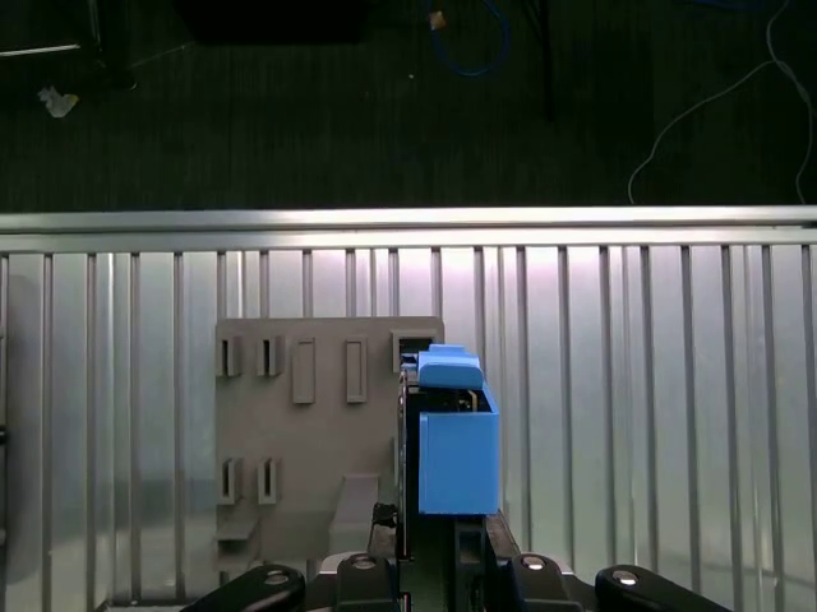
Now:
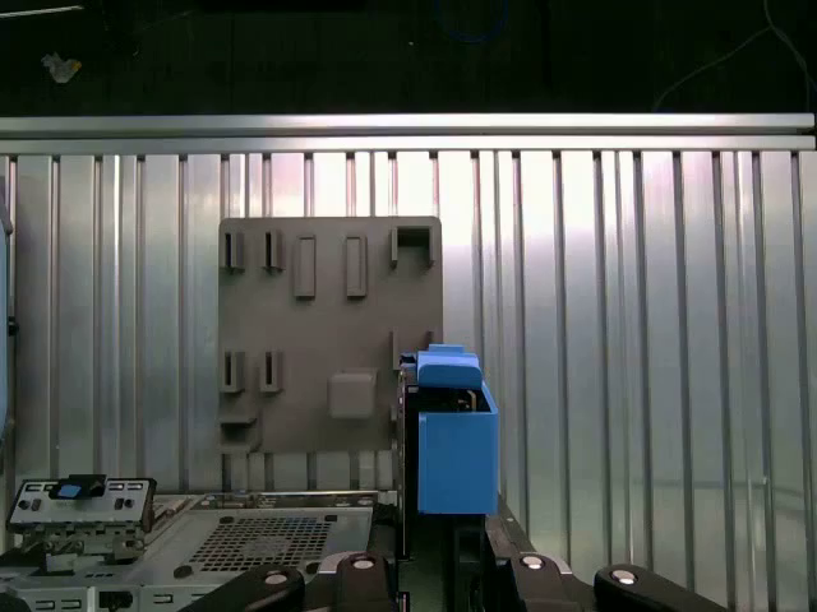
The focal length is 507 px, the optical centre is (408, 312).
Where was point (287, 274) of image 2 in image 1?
[286, 379]
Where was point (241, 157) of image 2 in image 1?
[238, 254]
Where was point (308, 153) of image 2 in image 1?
[306, 250]
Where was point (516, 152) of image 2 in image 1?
[521, 248]
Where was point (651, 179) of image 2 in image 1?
[659, 273]
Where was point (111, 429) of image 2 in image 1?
[106, 535]
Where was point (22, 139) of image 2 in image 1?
[13, 234]
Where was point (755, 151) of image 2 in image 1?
[765, 244]
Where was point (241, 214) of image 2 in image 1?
[239, 315]
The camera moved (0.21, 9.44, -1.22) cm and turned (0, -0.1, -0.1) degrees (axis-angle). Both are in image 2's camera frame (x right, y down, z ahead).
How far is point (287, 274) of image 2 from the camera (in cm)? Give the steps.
Same point in image 1: (286, 379)
Lens distortion: small
Corrected for the turn = (286, 379) rotated by (0, 0.1, 0.1) degrees = (287, 379)
Shift in y = 379 - 274 = 105 px
Pixels from centre = 379 - 312 = 67 px
Depth = (focal length * move down - pixels from centre * move ahead) / shift = (507 * 9.44 - 67 * (-1.22)) / 105 = (4786.08 - (-81.74)) / 105 = 4867.82 / 105 = 46.4 cm
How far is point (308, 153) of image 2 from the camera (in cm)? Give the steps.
Same point in image 1: (306, 250)
Lens distortion: small
Corrected for the turn = (306, 250) rotated by (0, 0.1, 0.1) degrees = (307, 250)
Shift in y = 250 - 153 = 97 px
Pixels from centre = 250 - 312 = -62 px
Depth = (focal length * move down - pixels from centre * move ahead) / shift = (507 * 9.44 - (-62) * (-1.22)) / 97 = (4786.08 - 75.64) / 97 = 4710.44 / 97 = 48.6 cm
